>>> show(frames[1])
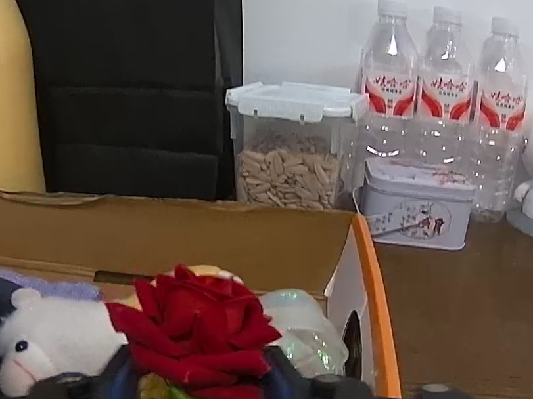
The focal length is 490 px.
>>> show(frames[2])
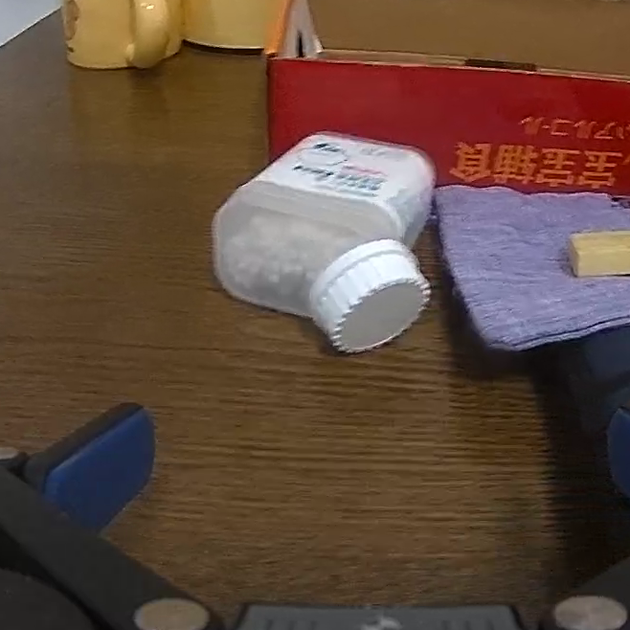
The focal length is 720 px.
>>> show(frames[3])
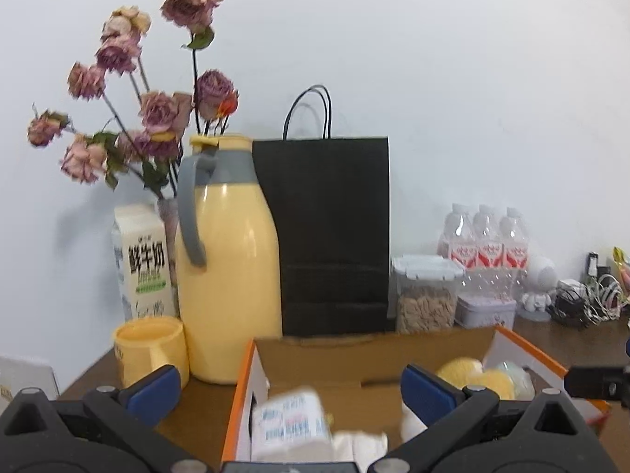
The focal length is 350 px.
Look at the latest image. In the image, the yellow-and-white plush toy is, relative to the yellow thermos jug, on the right.
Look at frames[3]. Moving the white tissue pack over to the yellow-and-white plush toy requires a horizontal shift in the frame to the right.
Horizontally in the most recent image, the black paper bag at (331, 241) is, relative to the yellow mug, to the right.
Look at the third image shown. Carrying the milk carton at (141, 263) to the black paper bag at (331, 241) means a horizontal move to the right in the frame.
